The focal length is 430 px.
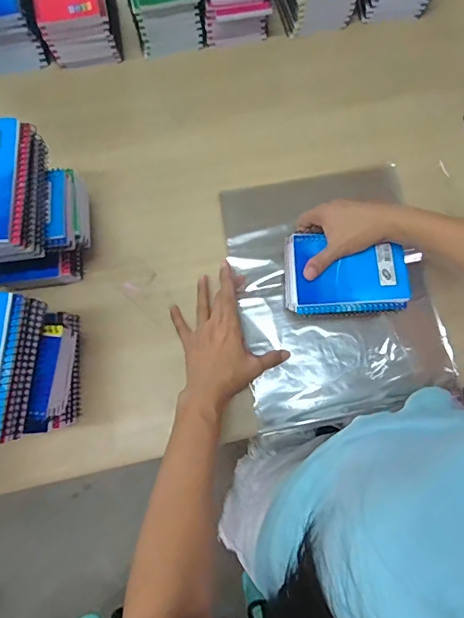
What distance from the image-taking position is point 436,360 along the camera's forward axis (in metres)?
0.55

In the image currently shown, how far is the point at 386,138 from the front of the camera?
0.59m

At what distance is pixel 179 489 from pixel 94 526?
5.152 feet

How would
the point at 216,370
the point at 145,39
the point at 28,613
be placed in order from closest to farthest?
1. the point at 216,370
2. the point at 145,39
3. the point at 28,613

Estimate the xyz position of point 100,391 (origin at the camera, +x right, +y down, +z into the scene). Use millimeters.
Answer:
(-165, 102, 561)

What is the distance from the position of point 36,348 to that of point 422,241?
0.40 meters

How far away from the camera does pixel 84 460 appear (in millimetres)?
539

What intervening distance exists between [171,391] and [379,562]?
39.9cm

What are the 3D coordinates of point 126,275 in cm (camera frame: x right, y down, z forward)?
(-14.0, -4.6, 58.0)

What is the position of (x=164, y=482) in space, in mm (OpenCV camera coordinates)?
(-61, 156, 407)

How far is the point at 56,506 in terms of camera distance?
1716 millimetres

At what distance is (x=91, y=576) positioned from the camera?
1.68 meters

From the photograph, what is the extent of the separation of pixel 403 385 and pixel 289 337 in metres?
0.16

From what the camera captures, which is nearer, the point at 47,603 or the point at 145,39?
the point at 145,39

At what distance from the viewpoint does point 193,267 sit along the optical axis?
0.58 m

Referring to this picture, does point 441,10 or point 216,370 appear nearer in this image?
point 216,370

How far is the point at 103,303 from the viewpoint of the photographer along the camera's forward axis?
57.7 cm

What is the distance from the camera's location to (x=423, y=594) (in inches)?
6.73

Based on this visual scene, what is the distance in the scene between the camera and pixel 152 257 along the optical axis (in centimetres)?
58.5

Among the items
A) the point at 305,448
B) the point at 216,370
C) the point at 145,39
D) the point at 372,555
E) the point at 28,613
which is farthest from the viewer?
the point at 28,613

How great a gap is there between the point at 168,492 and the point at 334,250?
0.957ft

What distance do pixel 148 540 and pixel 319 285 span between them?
29.5 centimetres

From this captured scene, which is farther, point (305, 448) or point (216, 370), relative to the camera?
point (305, 448)
